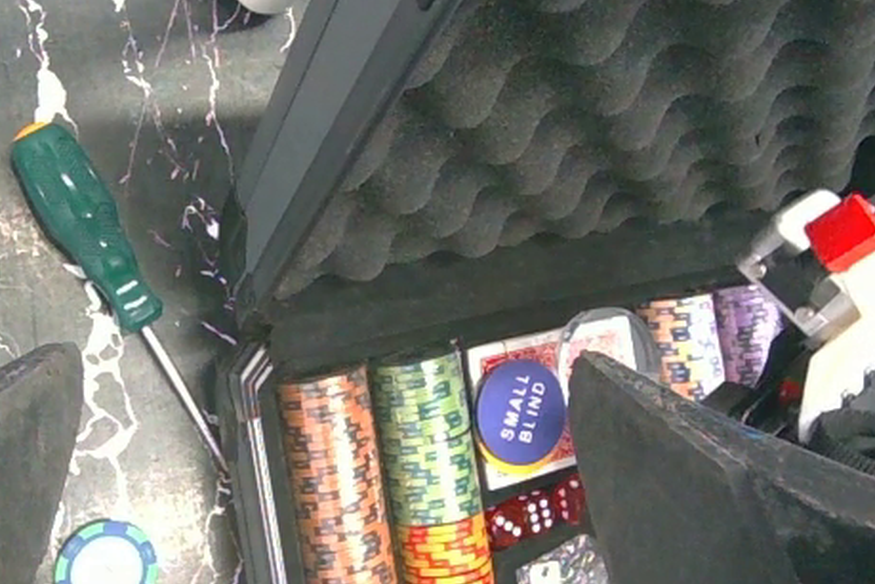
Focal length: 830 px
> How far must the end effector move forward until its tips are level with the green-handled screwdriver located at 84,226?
Approx. 13.1cm.
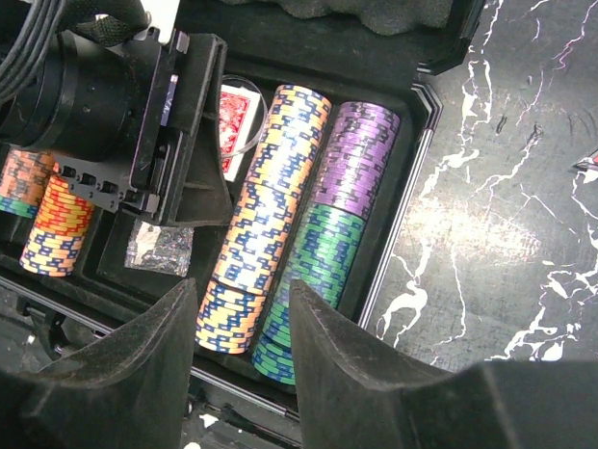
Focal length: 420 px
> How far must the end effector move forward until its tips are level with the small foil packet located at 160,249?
Approx. 11.9cm.
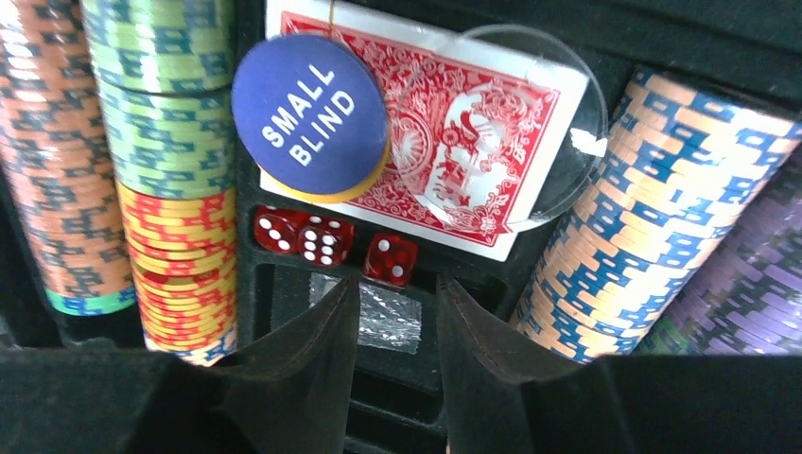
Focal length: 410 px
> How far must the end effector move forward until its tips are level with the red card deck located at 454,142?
Approx. 1.4cm.
